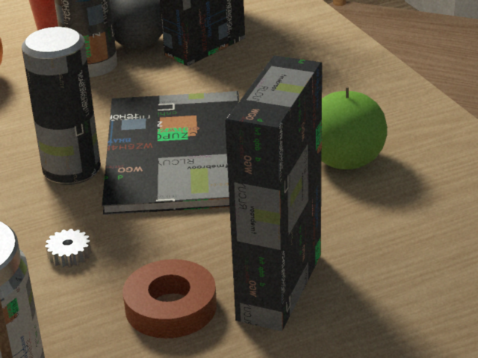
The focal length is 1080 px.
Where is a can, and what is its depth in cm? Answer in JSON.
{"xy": [62, 104], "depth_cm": 91.6}
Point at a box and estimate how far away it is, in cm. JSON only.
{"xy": [275, 189], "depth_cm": 72.5}
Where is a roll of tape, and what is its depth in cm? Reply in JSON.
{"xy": [172, 312], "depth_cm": 78.9}
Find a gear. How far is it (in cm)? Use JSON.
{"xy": [68, 248], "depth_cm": 86.9}
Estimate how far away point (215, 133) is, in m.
1.011
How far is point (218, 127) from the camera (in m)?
1.021
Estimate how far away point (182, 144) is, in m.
0.998
